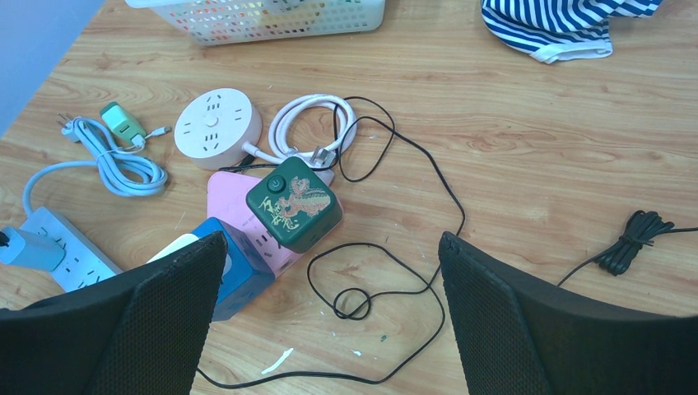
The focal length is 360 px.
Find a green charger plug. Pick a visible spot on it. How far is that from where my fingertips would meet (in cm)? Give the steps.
Where the fingertips would meet: at (331, 242), depth ≈ 14.9 cm
Green charger plug: at (294, 205), depth ≈ 27.2 cm
Forward = object depth - fingertip depth = 27.2 - 14.9 = 12.3 cm
Right of the fingertips ≈ -3.3 cm
Down from the fingertips ≈ -1.2 cm
Distance = √(forward² + right² + down²) = √(12.3² + (-3.3)² + (-1.2)²) = 12.8 cm
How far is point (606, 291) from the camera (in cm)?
27.8
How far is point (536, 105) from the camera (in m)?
0.363
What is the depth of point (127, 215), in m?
0.420
